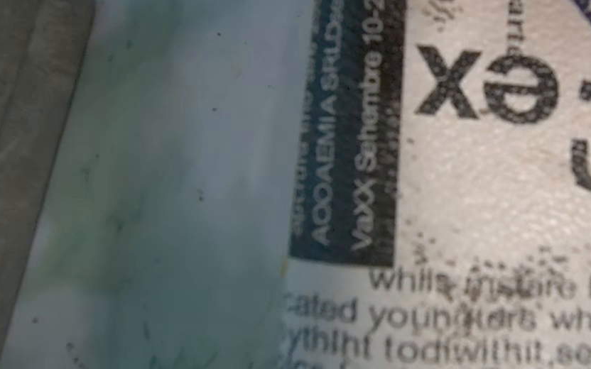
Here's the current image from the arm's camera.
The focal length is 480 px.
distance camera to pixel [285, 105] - 0.120 m
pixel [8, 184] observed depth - 0.130 m
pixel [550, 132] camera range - 0.058 m
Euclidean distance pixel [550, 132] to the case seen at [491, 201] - 0.012 m
